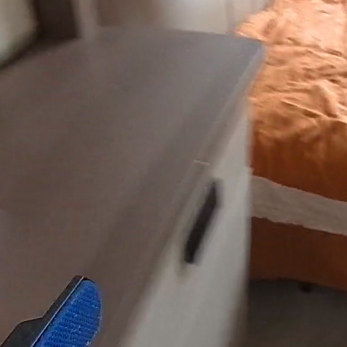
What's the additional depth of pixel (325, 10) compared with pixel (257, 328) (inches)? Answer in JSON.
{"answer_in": 7.6}
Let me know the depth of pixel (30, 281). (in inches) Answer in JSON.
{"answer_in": 7.4}
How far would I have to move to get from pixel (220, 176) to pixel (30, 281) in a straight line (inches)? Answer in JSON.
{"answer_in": 8.3}
